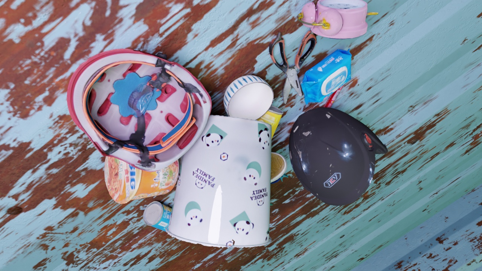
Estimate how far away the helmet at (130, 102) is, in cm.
64.6
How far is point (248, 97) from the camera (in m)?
0.768
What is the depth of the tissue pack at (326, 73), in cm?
87.8
